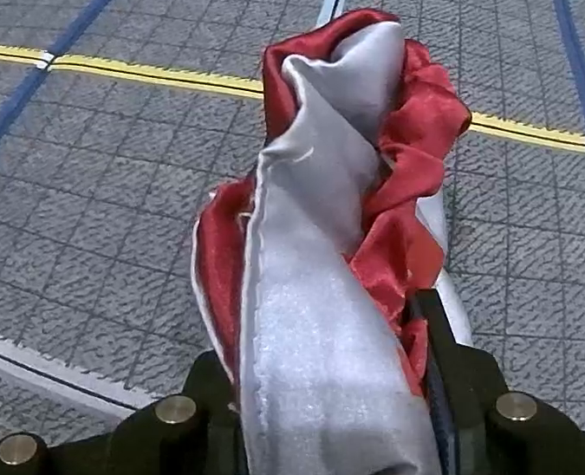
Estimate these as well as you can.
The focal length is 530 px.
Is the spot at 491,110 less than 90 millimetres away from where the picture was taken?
No.
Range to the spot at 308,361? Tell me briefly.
Around 78 millimetres.
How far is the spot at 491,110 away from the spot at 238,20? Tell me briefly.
Roughly 106 millimetres.
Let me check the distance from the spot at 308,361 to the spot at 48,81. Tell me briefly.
About 161 millimetres apart.
